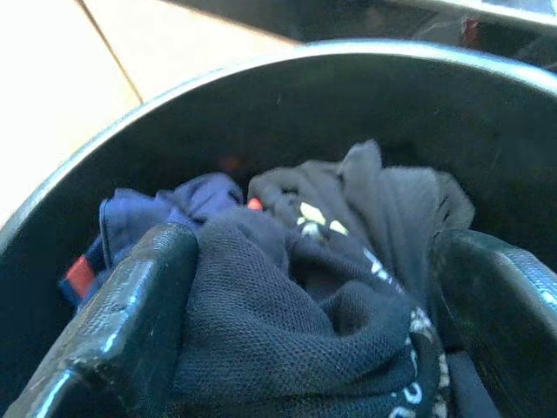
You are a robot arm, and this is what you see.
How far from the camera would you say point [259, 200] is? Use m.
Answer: 0.22m
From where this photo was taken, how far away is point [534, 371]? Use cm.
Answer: 6cm
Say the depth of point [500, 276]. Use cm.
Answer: 7cm
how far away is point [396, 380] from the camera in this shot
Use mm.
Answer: 90mm
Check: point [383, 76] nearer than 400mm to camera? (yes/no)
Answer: Yes
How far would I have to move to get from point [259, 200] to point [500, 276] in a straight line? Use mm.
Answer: 157mm
